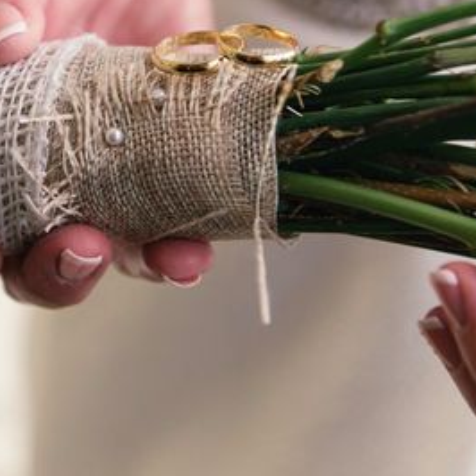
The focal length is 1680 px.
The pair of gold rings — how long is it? 3.5 centimetres
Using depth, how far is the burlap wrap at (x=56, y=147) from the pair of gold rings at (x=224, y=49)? 4.7 centimetres
